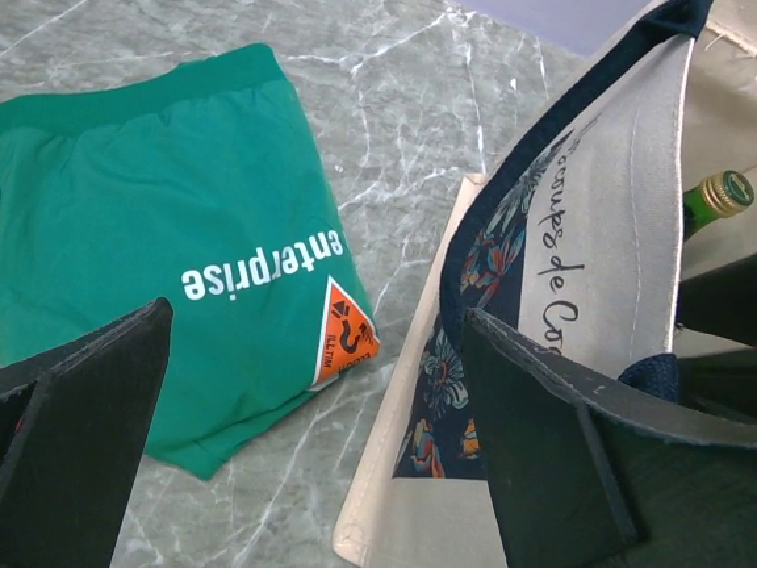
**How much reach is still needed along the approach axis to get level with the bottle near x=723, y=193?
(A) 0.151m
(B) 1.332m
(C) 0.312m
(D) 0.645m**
(A)

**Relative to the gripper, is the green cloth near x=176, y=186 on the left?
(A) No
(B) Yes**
(B)

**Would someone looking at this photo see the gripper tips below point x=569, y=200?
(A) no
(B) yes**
(B)

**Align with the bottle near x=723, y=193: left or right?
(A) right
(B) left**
(A)

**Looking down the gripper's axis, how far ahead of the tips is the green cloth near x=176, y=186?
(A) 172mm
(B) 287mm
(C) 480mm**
(A)

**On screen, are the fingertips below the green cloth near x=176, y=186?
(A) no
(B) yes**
(B)

